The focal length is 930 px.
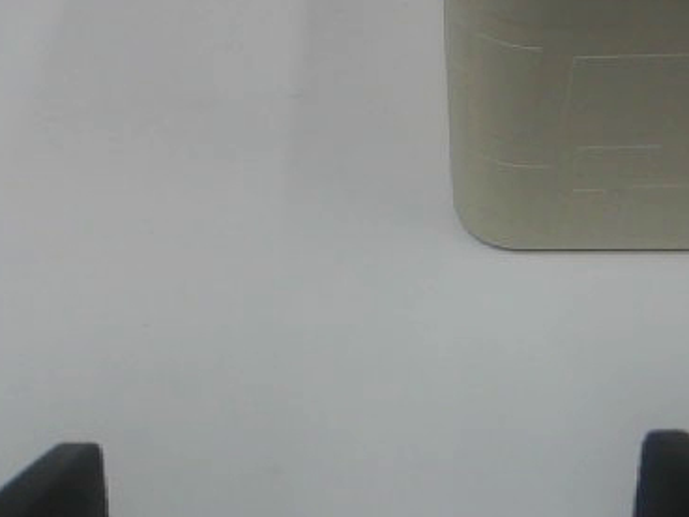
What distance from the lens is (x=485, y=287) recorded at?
0.451m

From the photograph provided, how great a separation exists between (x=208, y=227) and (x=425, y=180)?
117mm

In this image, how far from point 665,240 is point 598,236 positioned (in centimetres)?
3.2

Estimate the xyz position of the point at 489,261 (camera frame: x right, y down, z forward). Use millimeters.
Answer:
(72, 1, 462)

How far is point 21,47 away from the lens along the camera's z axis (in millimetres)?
589

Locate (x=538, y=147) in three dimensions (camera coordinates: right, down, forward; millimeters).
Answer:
(84, -48, 402)

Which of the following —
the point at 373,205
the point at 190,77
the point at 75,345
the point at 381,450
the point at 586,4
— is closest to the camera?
the point at 586,4

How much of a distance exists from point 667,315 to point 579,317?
0.133ft

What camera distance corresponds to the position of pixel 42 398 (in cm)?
42.3

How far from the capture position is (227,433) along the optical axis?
406 millimetres

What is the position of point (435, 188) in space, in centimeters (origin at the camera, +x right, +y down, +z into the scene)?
(4.8, -3.7, 49.5)

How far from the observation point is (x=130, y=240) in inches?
18.96

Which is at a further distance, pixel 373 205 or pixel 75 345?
pixel 373 205

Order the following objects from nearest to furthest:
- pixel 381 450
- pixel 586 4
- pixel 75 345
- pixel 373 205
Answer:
1. pixel 586 4
2. pixel 381 450
3. pixel 75 345
4. pixel 373 205

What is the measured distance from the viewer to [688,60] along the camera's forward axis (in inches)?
14.15

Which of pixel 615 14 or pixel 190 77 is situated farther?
pixel 190 77

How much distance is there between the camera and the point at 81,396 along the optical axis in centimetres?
42.2

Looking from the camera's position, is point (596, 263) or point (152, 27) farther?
point (152, 27)

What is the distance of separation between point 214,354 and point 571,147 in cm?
18.6

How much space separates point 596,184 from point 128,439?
9.25 inches

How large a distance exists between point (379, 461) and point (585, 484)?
0.279ft

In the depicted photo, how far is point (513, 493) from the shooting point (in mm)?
381

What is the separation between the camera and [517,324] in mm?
436
